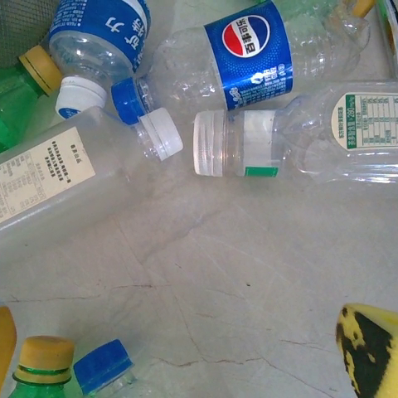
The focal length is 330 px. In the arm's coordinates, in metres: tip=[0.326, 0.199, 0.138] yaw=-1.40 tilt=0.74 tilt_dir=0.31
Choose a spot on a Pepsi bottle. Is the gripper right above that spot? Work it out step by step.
Pepsi bottle: at (248, 48)
Going straight down, the gripper lands at: (197, 304)
Error right in the image ≈ 0.037 m
Error up in the image ≈ 0.143 m
Image right, in the arm's axes = (cos(yaw), sin(yaw)) = (cos(-1.40), sin(-1.40)) = (0.170, -0.985)
Image up, in the arm's axes = (-sin(yaw), cos(yaw)) = (0.985, 0.170)
Move = error right × image right + error up × image up = 0.037 × (0.170, -0.985) + 0.143 × (0.985, 0.170) = (0.147, -0.012) m
New position = tip + move = (0.326, 0.199) + (0.147, -0.012) = (0.473, 0.187) m
Length of the move = √(0.147² + (-0.012)²) = 0.147 m
Lined up (within 0.02 m)? 0.147 ≥ 0.02, so no
